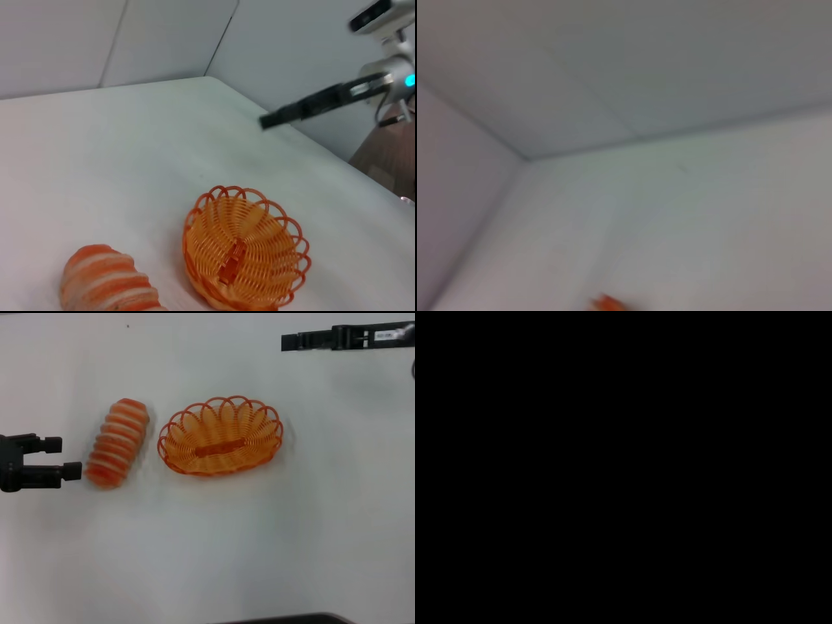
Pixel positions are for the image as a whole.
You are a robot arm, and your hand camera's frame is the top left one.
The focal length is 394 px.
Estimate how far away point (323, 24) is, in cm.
79.3
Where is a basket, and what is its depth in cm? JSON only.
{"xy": [267, 238], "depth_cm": 42.8}
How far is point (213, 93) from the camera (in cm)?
84.5
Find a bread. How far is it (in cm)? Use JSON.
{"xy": [108, 282], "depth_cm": 27.0}
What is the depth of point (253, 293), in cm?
37.5
